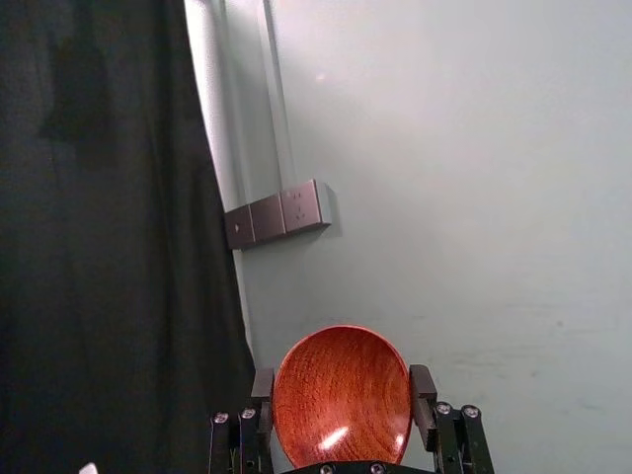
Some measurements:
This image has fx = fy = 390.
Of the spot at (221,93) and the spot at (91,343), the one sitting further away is the spot at (221,93).
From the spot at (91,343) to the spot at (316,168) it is 21.4 in.
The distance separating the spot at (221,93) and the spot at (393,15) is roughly 17.1 in.
